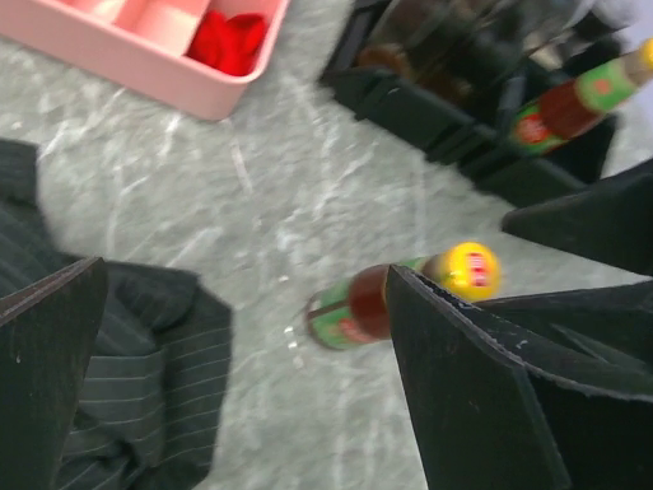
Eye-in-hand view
**Question:** The gripper needs to line up with the lone bottle at pixel (369, 303); what side-to-side move does that take? A rough figure will do. Tell me briefly.
**Answer:** It comes to 74 millimetres to the right.

**Question:** Find the distance between the lone bottle at pixel (369, 303) and the camera. A rough figure will do. Tell me briefly.
**Answer:** Around 332 millimetres.

